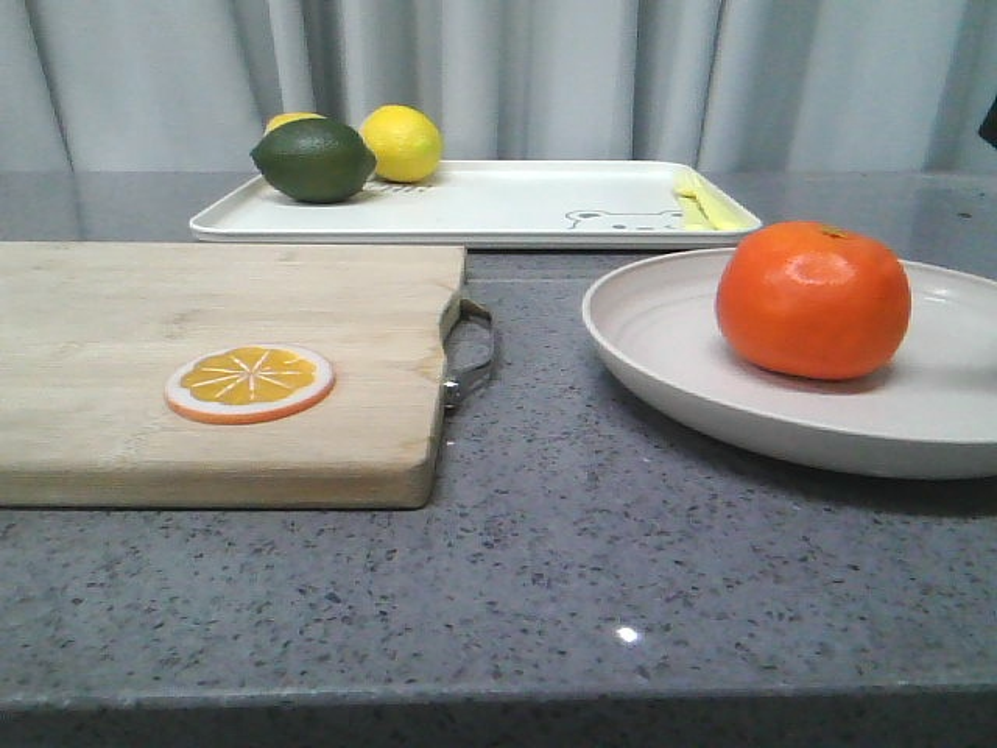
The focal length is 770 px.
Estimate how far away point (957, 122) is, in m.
0.82
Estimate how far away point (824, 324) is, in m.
0.28
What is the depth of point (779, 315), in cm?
28.2
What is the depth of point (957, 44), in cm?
72.9
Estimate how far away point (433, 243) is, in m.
0.48
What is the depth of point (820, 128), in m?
0.80
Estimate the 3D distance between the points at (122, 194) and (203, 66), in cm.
15.9
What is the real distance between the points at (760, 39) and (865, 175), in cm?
17.8
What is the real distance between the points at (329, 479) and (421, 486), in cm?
2.7
